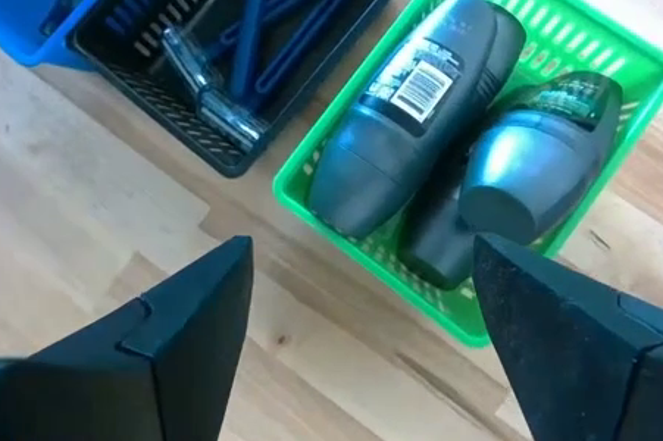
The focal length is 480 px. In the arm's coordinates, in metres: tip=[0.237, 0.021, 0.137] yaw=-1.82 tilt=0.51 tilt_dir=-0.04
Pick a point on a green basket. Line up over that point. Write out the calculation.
Green basket: pixel (577, 41)
Going straight down, the gripper lands at: (381, 256)
Error right in the image ≈ 0.096 m
Error up in the image ≈ 0.102 m
Image right, in the arm's axes = (cos(yaw), sin(yaw)) = (cos(-1.82), sin(-1.82)) = (-0.247, -0.969)
Image up, in the arm's axes = (-sin(yaw), cos(yaw)) = (0.969, -0.247)
Move = error right × image right + error up × image up = 0.096 × (-0.247, -0.969) + 0.102 × (0.969, -0.247) = (0.075, -0.118) m
New position = tip + move = (0.237, 0.021) + (0.075, -0.118) = (0.312, -0.097) m
Length of the move = √(0.075² + (-0.118)²) = 0.140 m
Lined up before moving (within 0.02 m)? 0.140 ≥ 0.02, so no
